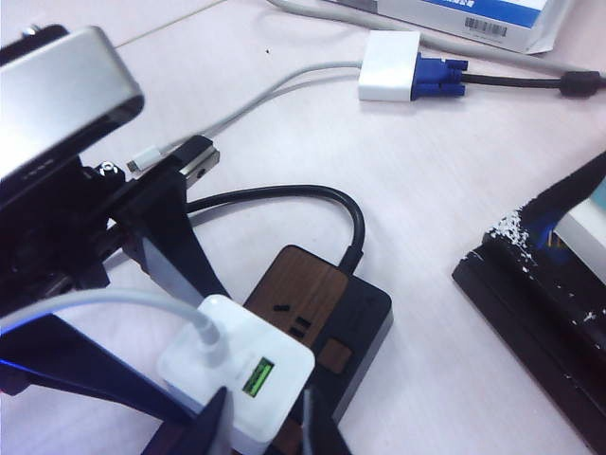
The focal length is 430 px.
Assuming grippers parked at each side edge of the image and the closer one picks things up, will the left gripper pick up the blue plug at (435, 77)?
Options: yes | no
no

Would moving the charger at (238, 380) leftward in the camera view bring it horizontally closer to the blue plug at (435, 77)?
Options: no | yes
no

